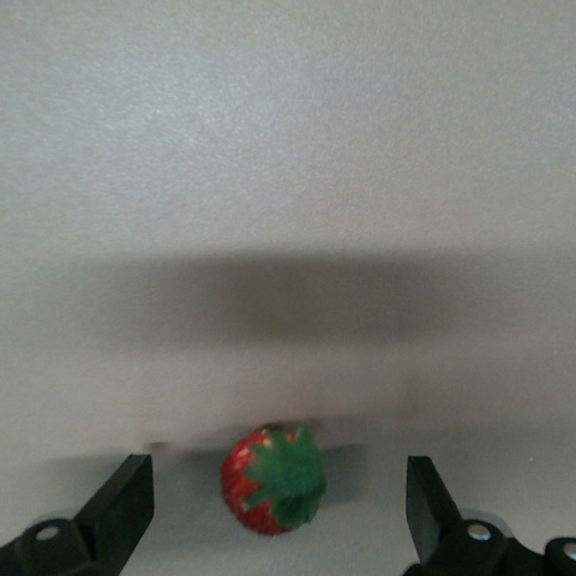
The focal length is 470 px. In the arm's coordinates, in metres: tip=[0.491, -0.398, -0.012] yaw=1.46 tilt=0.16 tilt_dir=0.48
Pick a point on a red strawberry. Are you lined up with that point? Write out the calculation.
Red strawberry: pixel (273, 473)
Where the gripper would land: (280, 469)
Error right in the picture ≈ -0.002 m
Error up in the picture ≈ 0.010 m
Picture right, in the arm's axes = (cos(yaw), sin(yaw)) = (cos(1.46), sin(1.46)) = (0.111, 0.994)
Picture up, in the arm's axes = (-sin(yaw), cos(yaw)) = (-0.994, 0.111)
Move = error right · picture right + error up · picture up = -0.002 · (0.111, 0.994) + 0.010 · (-0.994, 0.111) = (-0.010, -0.001) m
New position = tip + move = (0.491, -0.398) + (-0.010, -0.001) = (0.481, -0.399) m
Length of the move = √((-0.010)² + (-0.001)²) = 0.010 m
Lined up (within 0.02 m)? 0.010 < 0.02, so yes
